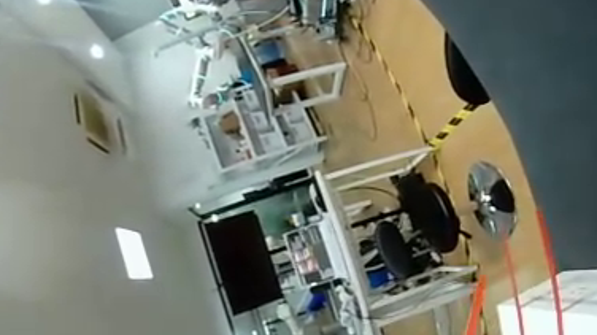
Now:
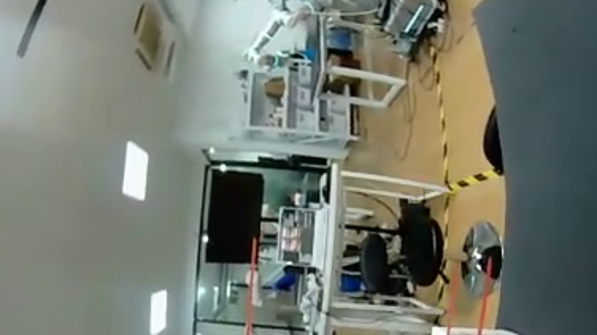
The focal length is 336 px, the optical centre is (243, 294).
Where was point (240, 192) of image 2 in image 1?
[240, 235]
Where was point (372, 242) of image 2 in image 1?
[383, 230]
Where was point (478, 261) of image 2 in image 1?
[489, 203]
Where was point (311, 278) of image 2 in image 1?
[341, 290]
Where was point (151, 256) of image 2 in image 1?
[181, 327]
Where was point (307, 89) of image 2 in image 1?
[259, 112]
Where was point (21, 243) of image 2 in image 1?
out of view
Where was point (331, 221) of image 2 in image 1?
[336, 227]
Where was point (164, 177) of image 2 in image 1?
[162, 248]
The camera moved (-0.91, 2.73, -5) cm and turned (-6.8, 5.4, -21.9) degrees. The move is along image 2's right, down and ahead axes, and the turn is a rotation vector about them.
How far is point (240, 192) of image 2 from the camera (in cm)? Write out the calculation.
In image 1: (240, 235)
Lens distortion: small
With the camera's turn undone = (240, 235) rotated by (6.8, -5.4, 21.9) degrees = (239, 191)
Parallax in x = 239 − 240 = -1 px, too small to triangulate
Depth by eye ≈ 210.5 cm
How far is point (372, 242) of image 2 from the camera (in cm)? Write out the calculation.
In image 1: (383, 230)
Lens distortion: too large to triangulate
Depth by eye ≈ 158.9 cm
